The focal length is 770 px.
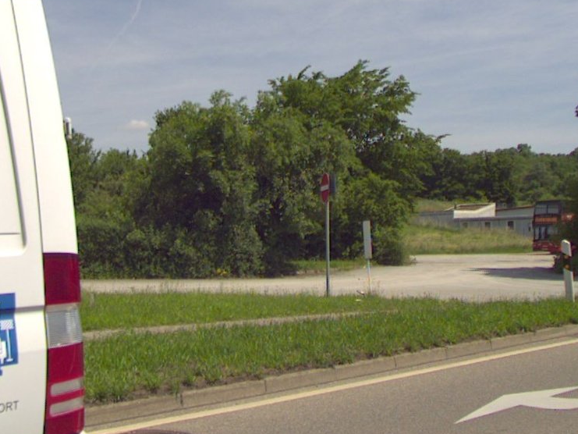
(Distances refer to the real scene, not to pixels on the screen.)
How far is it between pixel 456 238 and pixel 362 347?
218 feet

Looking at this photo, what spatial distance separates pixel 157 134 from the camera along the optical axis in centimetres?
2634

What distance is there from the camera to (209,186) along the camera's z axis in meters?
24.5

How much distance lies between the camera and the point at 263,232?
26.2 metres

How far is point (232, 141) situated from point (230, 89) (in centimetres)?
245

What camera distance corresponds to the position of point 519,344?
10395 mm

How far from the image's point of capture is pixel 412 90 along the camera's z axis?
39451 millimetres

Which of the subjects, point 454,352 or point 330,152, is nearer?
point 454,352

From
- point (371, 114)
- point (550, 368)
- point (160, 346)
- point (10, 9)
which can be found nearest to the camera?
point (10, 9)

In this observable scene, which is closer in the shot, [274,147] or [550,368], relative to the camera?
[550,368]

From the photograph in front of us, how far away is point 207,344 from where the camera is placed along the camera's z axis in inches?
307

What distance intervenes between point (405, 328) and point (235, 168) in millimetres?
16734

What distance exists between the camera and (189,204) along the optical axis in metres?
25.9

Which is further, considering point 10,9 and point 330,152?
point 330,152

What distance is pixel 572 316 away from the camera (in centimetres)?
1186

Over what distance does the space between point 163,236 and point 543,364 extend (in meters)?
16.1

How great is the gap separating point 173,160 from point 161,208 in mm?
2629

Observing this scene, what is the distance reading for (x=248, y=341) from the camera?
320 inches

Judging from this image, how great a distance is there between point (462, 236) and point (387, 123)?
125 ft

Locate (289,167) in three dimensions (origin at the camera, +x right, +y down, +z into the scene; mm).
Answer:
(-51, -1718, 28341)

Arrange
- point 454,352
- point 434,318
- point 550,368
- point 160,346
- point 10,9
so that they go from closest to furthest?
point 10,9 < point 160,346 < point 550,368 < point 454,352 < point 434,318

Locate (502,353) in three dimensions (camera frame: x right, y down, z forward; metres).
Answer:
(2.50, 1.58, 9.73)

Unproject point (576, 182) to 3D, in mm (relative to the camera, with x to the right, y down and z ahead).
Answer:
(11817, -1378, 34678)
